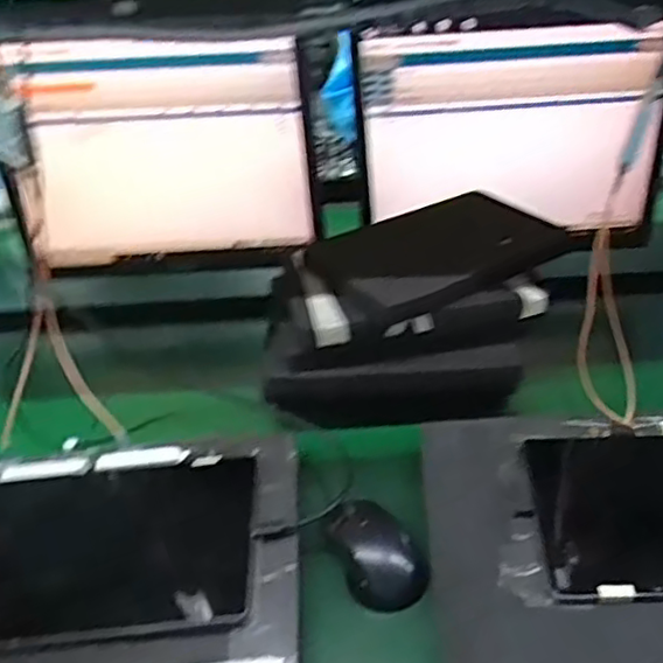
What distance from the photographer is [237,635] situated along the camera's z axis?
0.516 meters

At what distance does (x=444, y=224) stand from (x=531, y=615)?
1.669 ft

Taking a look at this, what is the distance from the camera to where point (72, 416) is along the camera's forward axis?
766 mm

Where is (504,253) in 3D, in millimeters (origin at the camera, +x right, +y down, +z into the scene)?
(208, -92, 877)

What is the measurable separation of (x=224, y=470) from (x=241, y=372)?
0.187 m

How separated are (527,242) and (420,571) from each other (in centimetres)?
44.7

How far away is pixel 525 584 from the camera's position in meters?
0.529

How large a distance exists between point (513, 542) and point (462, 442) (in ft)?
0.392

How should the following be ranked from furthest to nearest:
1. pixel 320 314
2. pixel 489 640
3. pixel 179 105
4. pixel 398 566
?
1. pixel 179 105
2. pixel 320 314
3. pixel 398 566
4. pixel 489 640

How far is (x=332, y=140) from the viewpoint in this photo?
85.7 centimetres

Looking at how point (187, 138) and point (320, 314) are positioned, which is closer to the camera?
point (320, 314)

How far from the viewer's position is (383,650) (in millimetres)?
524

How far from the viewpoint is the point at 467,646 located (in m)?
0.510

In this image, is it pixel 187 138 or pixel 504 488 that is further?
pixel 187 138

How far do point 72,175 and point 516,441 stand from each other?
0.589m

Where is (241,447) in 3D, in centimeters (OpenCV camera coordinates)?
(-8.0, 10.5, 67.0)

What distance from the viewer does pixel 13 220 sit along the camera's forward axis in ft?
2.976

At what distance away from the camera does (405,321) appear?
678mm

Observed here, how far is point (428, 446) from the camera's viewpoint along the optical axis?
65.7 cm

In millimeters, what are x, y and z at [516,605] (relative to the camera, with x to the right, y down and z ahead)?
(135, 200, 517)

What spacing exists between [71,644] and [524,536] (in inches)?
13.37

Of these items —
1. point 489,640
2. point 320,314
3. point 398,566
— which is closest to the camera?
point 489,640
